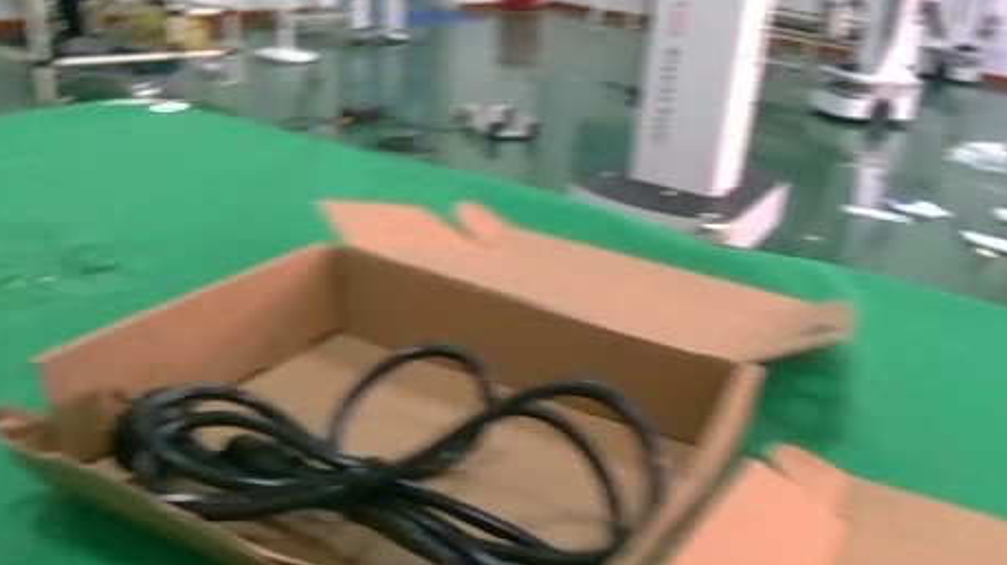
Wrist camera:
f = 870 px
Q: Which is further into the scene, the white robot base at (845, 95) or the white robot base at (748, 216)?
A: Looks like the white robot base at (845, 95).
